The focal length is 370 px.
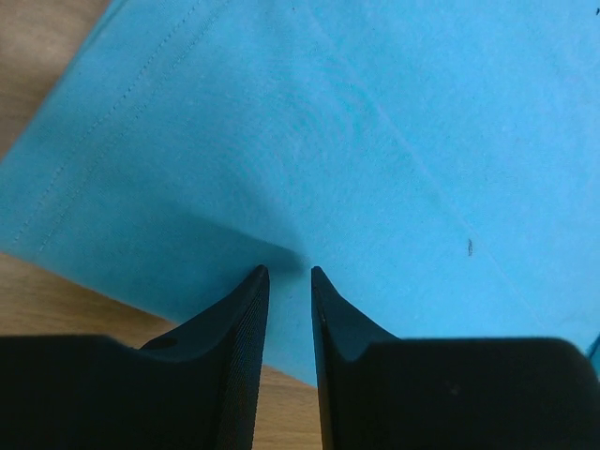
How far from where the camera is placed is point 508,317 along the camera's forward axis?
0.238 metres

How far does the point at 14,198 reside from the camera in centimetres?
11.0

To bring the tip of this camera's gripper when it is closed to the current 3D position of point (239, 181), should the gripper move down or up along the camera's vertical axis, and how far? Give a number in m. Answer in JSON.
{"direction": "up", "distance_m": 0.037}

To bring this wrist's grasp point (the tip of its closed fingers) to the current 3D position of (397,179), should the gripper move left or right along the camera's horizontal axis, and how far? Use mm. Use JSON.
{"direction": "right", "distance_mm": 49}

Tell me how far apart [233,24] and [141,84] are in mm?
36

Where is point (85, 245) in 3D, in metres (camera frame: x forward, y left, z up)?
(0.122, 0.072, -0.005)

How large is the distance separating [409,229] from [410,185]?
22 mm

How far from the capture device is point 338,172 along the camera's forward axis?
154 mm

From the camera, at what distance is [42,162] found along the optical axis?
11.0 cm

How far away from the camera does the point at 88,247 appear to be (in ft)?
0.402

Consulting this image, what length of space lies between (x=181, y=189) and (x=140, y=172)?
14 mm

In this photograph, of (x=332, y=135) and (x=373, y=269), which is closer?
(x=332, y=135)

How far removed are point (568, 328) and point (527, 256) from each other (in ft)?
0.325

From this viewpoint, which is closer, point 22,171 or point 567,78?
point 22,171

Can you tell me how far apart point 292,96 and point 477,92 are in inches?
3.74

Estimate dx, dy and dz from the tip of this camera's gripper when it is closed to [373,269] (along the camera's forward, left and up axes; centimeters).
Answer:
(2.8, -4.1, -0.1)

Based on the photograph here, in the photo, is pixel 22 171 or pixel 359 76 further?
pixel 359 76

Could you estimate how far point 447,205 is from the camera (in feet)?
0.608

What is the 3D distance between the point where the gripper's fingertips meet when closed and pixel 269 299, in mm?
16

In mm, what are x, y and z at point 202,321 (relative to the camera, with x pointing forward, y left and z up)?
(90, 25, -22)

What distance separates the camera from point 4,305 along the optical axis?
0.385ft

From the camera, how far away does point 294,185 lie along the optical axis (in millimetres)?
147

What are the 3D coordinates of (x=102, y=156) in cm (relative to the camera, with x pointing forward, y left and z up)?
(11.6, 6.4, 2.3)

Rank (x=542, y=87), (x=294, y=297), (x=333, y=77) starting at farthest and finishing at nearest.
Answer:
(x=542, y=87)
(x=294, y=297)
(x=333, y=77)

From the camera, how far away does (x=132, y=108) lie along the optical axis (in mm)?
116

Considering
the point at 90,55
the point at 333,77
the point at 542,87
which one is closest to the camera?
the point at 90,55

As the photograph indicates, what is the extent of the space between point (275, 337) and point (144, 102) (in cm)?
10.9
